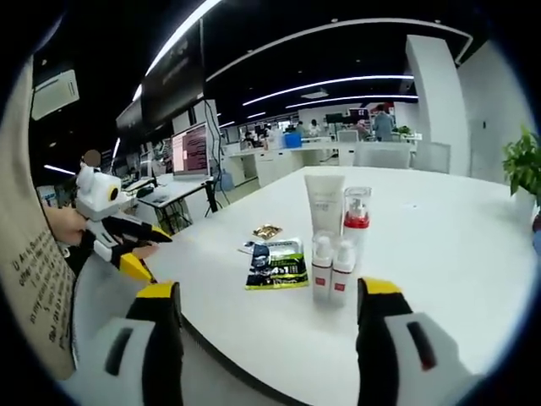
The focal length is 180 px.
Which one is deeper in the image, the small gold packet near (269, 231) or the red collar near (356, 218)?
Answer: the small gold packet
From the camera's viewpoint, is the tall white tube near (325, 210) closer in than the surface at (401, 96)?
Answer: yes
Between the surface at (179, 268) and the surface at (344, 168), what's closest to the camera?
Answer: the surface at (179, 268)
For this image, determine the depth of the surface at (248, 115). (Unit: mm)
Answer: 5212 millimetres
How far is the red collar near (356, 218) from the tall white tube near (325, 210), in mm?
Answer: 49 millimetres
